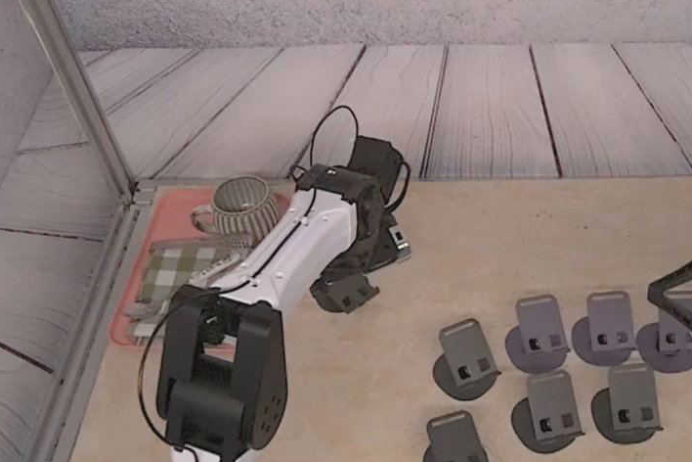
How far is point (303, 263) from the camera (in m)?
0.662
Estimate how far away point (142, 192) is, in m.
1.269
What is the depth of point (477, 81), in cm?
113.1
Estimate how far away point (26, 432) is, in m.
0.993
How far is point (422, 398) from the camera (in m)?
0.986
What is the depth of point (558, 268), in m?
1.121
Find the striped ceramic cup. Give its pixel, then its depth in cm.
(237, 206), 118.0 cm
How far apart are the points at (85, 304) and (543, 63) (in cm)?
79.1
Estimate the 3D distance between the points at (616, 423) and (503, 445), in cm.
14.3
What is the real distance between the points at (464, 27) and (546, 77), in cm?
15.2
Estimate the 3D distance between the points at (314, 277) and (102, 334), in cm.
53.2
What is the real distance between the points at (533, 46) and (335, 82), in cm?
30.4
